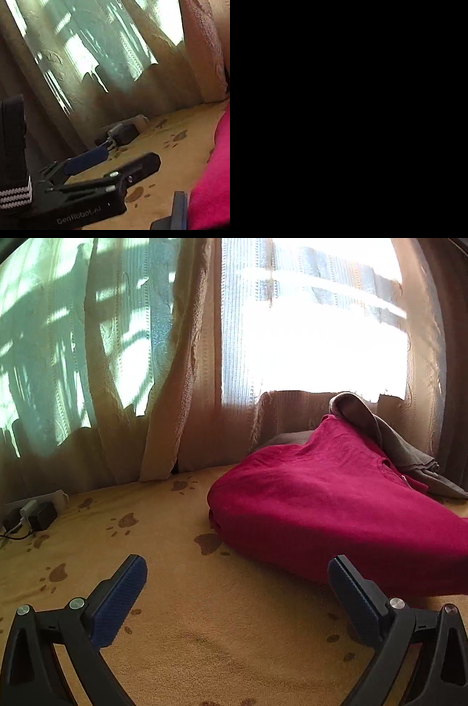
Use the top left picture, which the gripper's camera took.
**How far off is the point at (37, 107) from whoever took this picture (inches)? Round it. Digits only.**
47

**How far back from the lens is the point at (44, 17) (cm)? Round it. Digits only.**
91

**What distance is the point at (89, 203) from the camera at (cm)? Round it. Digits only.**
16

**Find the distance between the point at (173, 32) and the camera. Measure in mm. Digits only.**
582

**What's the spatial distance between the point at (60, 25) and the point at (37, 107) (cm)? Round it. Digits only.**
44

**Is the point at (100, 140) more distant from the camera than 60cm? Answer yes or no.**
yes

